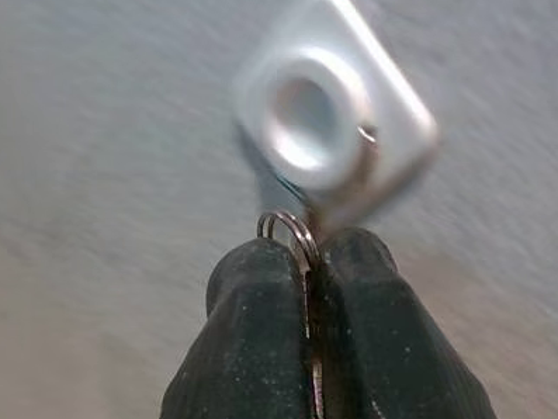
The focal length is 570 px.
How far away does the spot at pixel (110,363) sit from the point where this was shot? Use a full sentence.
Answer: Looking through the camera, the spot at pixel (110,363) is about 233mm away.
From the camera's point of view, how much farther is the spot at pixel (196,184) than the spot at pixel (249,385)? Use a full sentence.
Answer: Taking the spot at pixel (249,385) as the reference, the spot at pixel (196,184) is farther away by 99mm.
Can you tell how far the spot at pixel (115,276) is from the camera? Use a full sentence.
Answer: Seen from the camera, the spot at pixel (115,276) lies at a depth of 207mm.
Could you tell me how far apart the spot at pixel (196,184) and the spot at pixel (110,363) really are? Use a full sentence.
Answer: The real-world distance between the spot at pixel (196,184) and the spot at pixel (110,363) is approximately 112mm.
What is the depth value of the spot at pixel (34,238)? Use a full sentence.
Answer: The distance from the camera to the spot at pixel (34,238) is 247mm.
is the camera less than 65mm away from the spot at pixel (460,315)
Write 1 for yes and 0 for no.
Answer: 0
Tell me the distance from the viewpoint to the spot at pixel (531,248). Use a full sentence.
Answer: Looking through the camera, the spot at pixel (531,248) is about 103mm away.
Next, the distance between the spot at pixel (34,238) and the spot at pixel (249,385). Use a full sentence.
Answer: The distance from the spot at pixel (34,238) to the spot at pixel (249,385) is 214mm.
